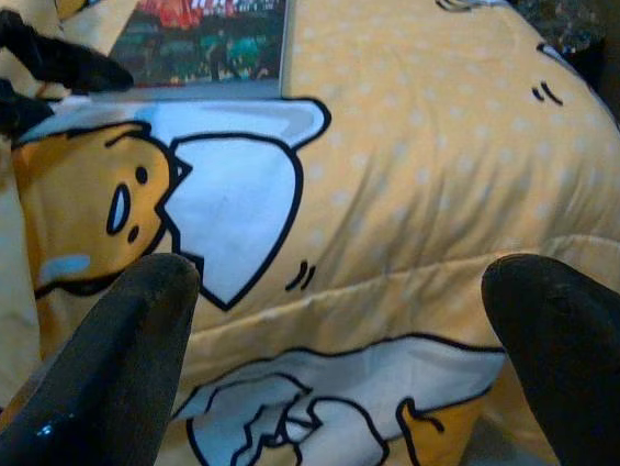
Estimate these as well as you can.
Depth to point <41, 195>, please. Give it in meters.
About 0.283 meters from the camera.
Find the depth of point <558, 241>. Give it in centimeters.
The camera is 33.4 centimeters from point <558, 241>.
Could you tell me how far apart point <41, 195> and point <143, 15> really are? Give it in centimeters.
It comes to 20.8 centimeters.
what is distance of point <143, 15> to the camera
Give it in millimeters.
399 millimeters.
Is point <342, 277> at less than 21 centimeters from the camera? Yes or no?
no
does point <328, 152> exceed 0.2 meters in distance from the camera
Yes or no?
yes
